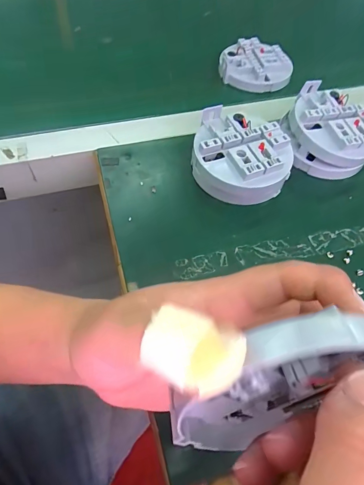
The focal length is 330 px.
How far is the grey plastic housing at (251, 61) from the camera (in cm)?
48.6
